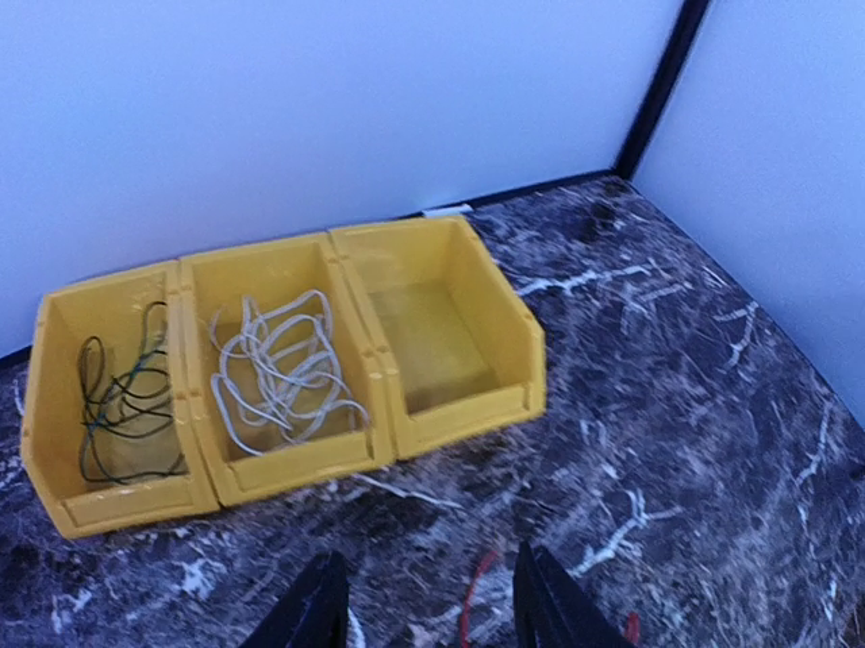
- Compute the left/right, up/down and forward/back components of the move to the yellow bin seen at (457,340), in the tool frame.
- 1.1 in to the right, then 3.5 in down, then 11.9 in forward
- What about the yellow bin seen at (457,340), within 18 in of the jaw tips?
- Yes
